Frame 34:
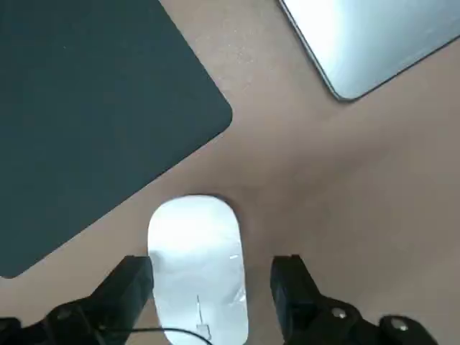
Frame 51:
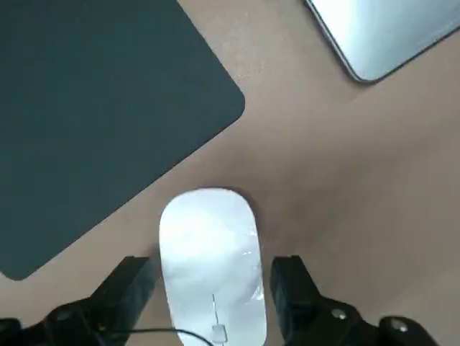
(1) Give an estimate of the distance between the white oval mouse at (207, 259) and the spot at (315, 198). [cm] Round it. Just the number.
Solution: 7
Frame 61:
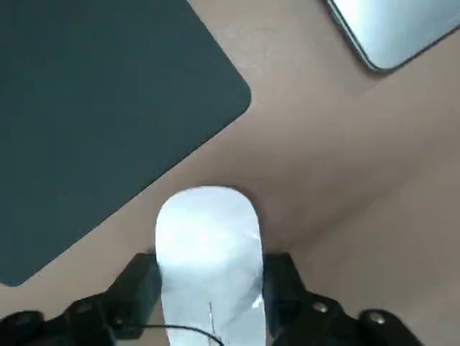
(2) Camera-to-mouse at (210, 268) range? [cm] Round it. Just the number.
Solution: 14
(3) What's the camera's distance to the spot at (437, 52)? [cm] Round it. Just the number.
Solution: 14
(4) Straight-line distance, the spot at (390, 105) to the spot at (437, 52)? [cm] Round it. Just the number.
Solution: 3
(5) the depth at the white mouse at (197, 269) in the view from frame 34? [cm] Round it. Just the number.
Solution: 17
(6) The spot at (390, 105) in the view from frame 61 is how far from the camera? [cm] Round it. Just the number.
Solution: 14
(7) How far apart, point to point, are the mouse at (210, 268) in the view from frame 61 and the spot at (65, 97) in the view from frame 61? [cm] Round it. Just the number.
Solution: 13
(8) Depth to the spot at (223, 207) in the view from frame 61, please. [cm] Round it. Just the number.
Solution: 14
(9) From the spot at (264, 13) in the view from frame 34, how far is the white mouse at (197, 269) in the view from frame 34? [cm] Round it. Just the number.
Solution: 16
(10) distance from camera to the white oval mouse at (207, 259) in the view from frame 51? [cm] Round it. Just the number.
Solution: 16
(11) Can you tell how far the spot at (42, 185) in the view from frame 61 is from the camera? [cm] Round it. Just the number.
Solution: 17
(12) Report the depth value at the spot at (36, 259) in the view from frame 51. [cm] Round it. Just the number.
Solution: 19
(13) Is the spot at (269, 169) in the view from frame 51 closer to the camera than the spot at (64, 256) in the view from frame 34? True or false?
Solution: true
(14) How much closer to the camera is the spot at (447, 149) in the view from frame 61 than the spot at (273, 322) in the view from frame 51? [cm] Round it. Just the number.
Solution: 4
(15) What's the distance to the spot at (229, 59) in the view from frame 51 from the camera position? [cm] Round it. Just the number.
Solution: 16
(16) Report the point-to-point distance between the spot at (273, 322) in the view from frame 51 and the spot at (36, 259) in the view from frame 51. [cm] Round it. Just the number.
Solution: 17
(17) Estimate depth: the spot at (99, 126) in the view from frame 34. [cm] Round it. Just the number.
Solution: 18
